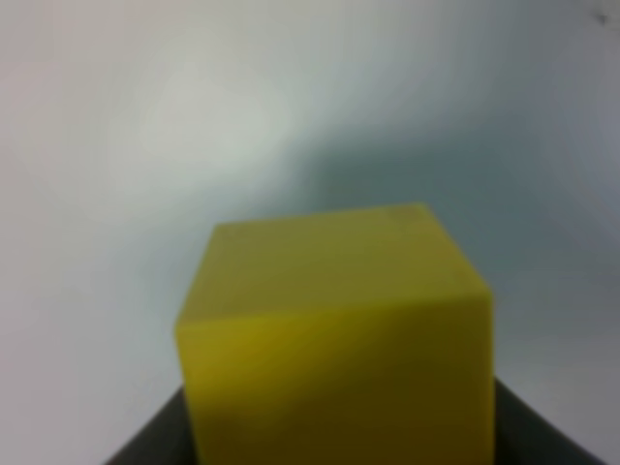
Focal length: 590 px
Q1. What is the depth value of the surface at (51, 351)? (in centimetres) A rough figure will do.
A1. 19 cm

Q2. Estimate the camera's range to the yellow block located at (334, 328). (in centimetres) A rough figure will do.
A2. 8 cm

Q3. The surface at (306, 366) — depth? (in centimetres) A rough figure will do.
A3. 8 cm

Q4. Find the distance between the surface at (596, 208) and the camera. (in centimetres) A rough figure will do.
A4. 17 cm

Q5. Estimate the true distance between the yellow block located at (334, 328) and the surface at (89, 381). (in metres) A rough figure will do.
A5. 0.13 m

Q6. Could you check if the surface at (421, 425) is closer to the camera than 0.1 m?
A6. yes

